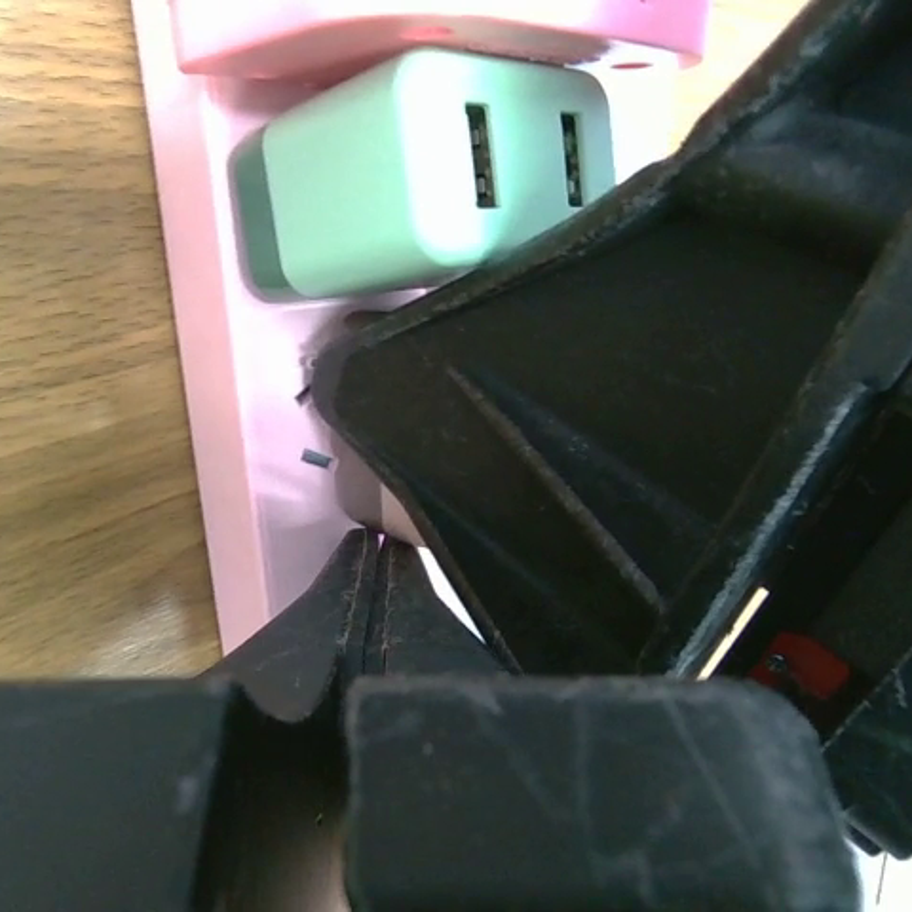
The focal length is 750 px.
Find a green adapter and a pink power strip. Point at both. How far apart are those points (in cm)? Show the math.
Green adapter: pixel (418, 170), depth ≈ 9.1 cm
Pink power strip: pixel (272, 38), depth ≈ 9.0 cm
Offset across the image ≈ 2.4 cm
Depth offset = 9.1 − 9.0 = 0.1 cm
Straight-line distance = √(offset across the image² + depth offset²) = √(2.4² + 0.1²) = 2.4 cm
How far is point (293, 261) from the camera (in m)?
0.11
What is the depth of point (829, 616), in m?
0.07
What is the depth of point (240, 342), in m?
0.13
